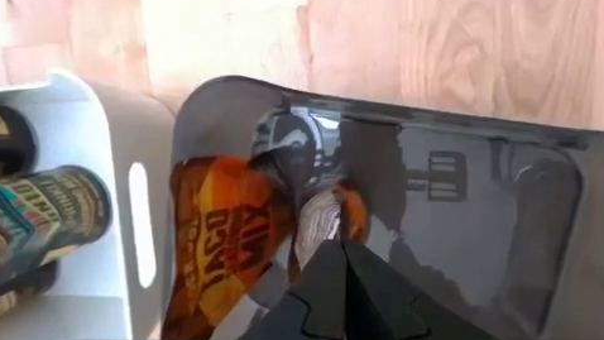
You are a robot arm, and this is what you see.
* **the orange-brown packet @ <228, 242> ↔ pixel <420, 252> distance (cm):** 11.6
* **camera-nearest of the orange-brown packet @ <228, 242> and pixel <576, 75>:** orange-brown packet @ <228, 242>
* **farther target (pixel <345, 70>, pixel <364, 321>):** pixel <345, 70>
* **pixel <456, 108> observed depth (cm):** 21.6
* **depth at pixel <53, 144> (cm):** 24.8
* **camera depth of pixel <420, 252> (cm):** 22.8
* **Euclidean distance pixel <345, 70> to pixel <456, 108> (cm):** 6.2
